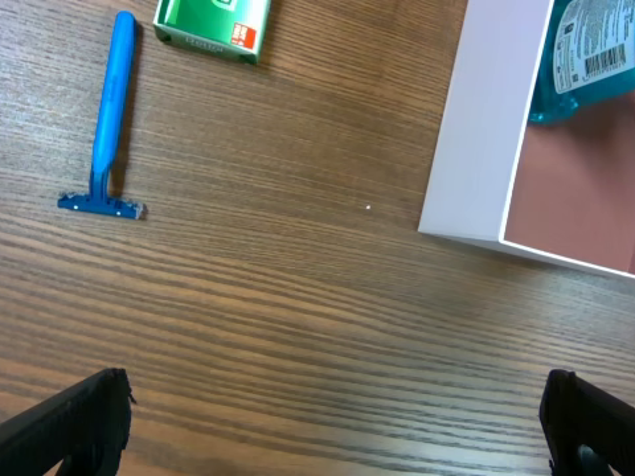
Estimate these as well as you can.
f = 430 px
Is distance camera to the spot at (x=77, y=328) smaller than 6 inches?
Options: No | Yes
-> No
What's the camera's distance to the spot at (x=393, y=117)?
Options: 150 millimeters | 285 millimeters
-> 285 millimeters
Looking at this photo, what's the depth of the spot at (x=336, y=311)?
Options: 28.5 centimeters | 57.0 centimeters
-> 28.5 centimeters
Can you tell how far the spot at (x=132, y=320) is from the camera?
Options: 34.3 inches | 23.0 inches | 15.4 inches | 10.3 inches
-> 10.3 inches
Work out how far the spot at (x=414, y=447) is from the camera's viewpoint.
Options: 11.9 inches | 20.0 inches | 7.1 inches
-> 11.9 inches
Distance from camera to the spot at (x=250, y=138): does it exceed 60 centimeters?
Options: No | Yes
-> No
